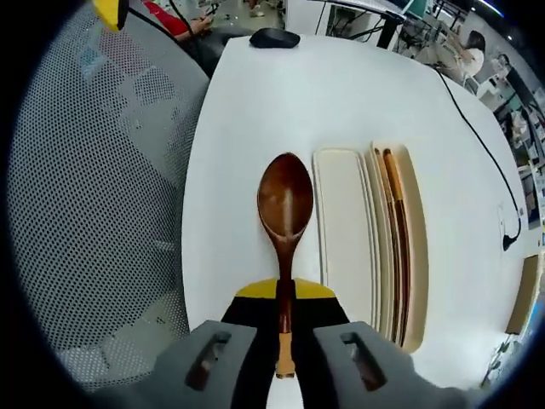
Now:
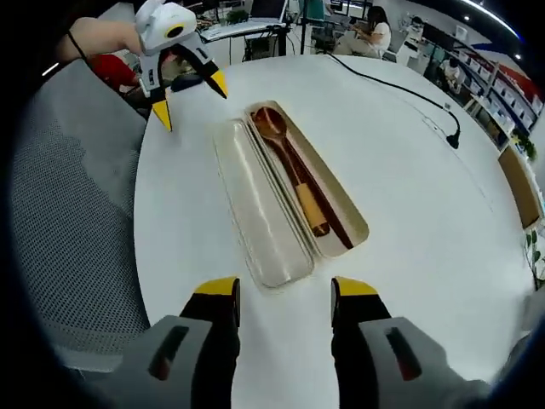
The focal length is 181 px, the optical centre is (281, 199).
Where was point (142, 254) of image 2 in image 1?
[196, 306]
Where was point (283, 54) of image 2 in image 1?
[385, 46]
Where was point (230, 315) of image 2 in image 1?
on the gripper
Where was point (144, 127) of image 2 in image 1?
[204, 88]
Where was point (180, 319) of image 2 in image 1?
on the gripper
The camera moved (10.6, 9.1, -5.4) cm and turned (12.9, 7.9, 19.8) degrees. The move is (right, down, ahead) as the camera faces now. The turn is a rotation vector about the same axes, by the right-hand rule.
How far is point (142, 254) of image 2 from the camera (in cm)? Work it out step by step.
In image 1: (196, 306)
Lens distortion: too large to triangulate
Depth ~ 15.3 cm
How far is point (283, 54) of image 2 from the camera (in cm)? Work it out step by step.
In image 1: (385, 46)
Lens distortion: too large to triangulate
Depth ~ 61.7 cm
